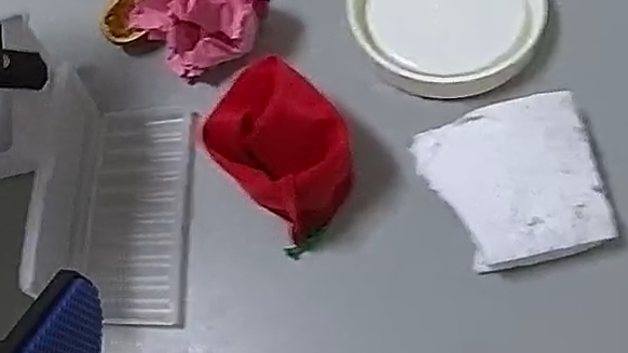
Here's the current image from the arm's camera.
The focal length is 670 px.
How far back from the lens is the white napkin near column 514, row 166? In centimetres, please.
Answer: 26 cm
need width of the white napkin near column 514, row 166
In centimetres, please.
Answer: 6 cm
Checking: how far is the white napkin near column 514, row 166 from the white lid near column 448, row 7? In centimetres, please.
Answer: 10 cm
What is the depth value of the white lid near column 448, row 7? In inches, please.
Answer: 13 in
